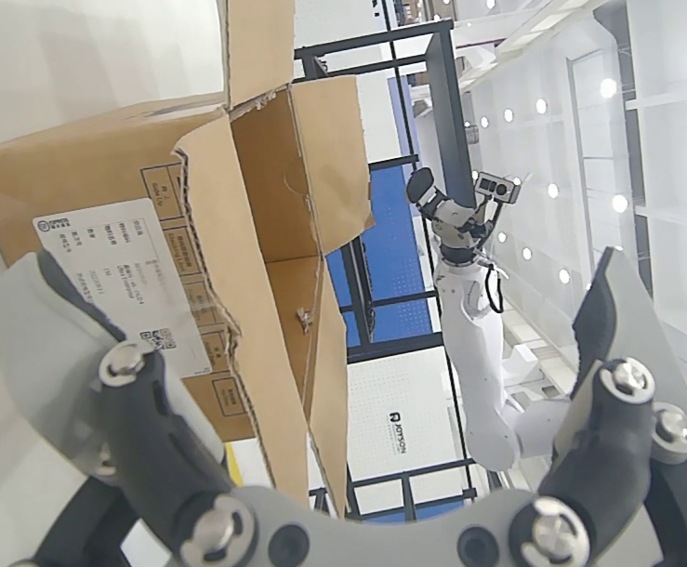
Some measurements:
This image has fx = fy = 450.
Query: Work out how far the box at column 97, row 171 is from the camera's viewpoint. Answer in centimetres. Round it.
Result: 25 centimetres
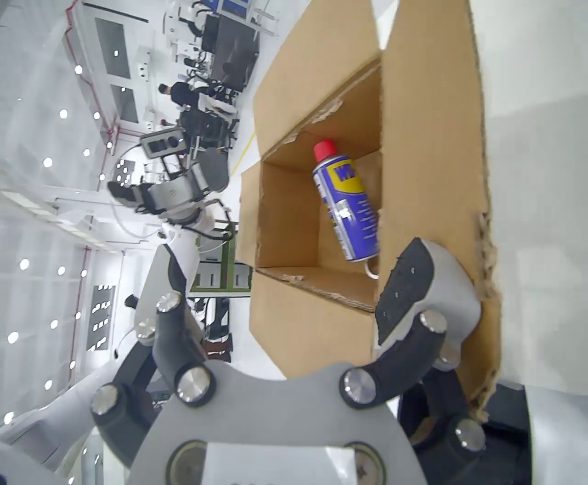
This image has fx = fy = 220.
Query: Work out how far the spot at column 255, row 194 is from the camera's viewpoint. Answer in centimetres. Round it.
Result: 47 centimetres
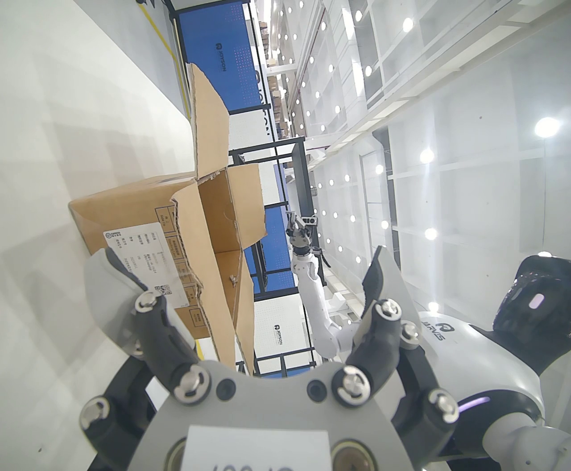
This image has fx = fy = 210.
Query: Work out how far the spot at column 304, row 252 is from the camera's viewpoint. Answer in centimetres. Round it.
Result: 76 centimetres
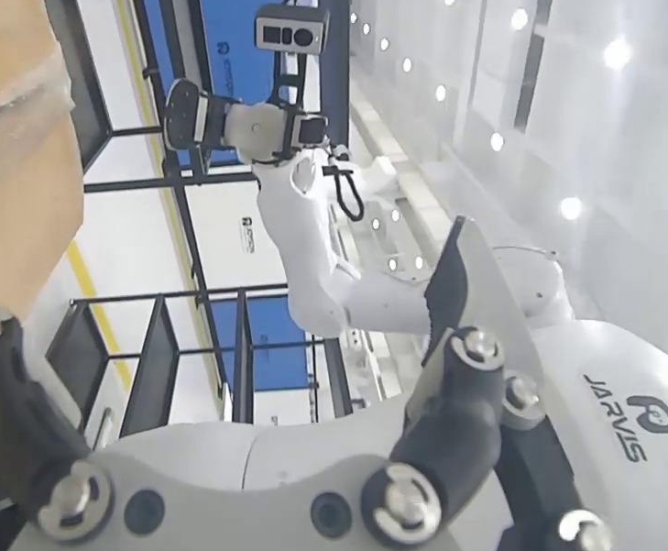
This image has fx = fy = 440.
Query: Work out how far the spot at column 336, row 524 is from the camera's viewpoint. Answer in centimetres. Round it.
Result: 6 centimetres
